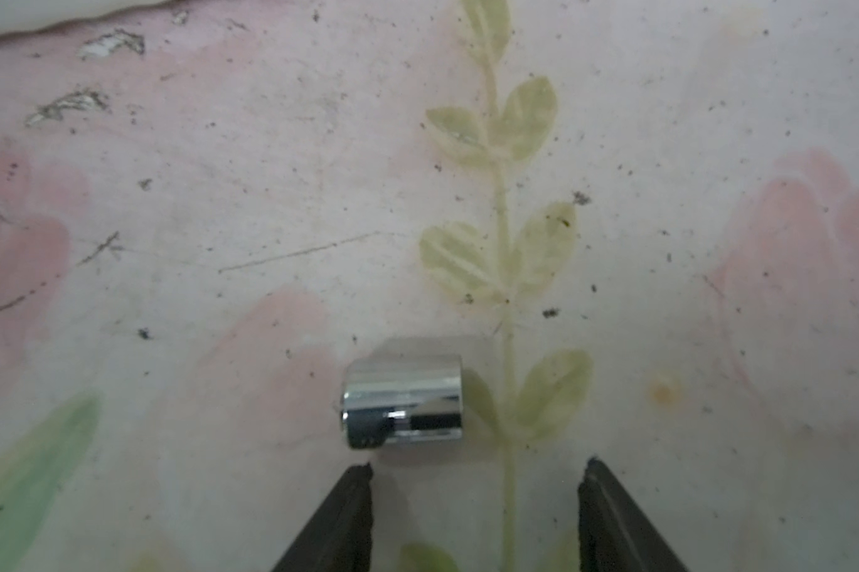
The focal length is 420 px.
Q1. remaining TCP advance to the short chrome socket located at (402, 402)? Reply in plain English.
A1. Close to 0.8 cm.

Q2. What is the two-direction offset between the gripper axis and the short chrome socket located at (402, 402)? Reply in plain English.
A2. Go 1.6 cm to the left and 1.6 cm up.

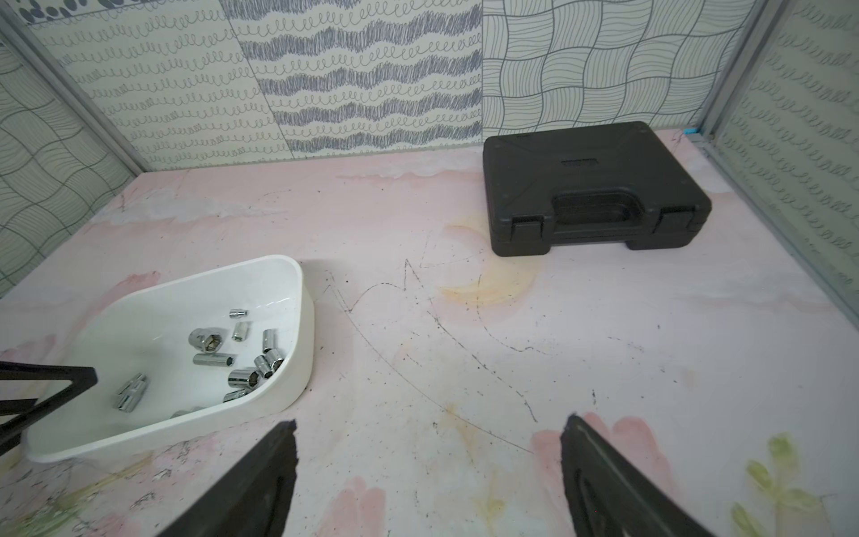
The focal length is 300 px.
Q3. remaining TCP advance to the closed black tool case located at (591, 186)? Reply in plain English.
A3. Close to 30.1 cm.

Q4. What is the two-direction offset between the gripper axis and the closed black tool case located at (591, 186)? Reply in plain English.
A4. Go 19.6 cm to the right and 0.4 cm up.

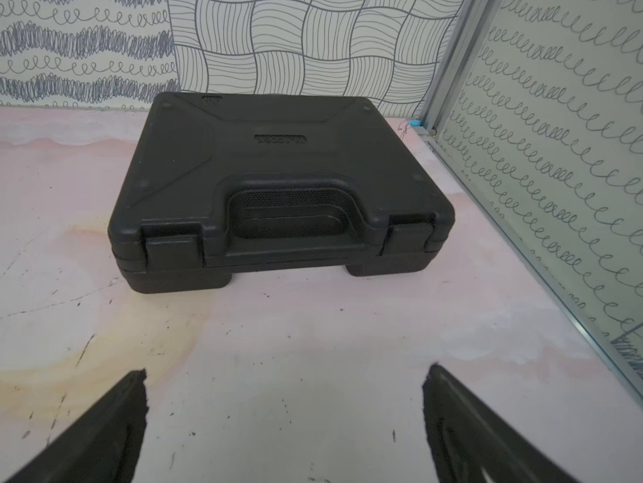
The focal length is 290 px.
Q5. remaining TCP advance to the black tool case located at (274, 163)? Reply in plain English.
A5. Close to 15.4 cm.

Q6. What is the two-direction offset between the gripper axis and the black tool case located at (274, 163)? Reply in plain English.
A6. Go 0.8 cm to the left and 2.2 cm up.

